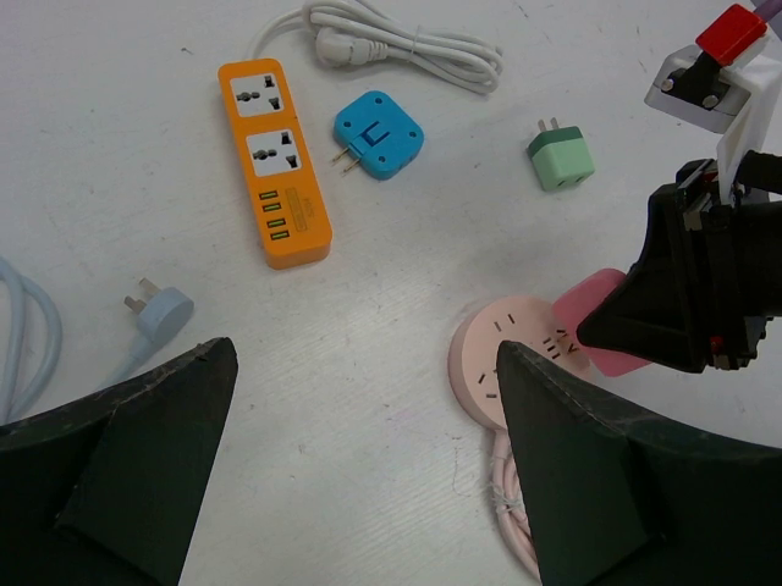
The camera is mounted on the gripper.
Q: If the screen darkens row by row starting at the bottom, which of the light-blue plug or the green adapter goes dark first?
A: the light-blue plug
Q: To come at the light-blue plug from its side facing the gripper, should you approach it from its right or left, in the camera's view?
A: right
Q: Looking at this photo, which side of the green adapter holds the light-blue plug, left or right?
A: left
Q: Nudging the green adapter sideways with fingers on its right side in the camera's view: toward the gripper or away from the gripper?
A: toward the gripper
